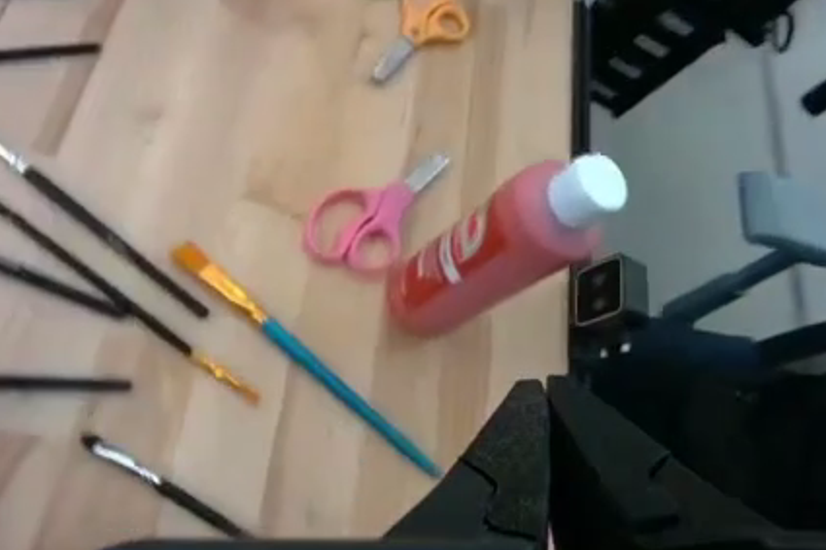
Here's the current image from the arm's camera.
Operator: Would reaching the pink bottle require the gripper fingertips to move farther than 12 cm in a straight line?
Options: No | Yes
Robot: Yes
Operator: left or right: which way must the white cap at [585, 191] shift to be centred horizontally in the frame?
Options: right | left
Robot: left
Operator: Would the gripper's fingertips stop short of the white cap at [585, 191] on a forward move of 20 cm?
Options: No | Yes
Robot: No
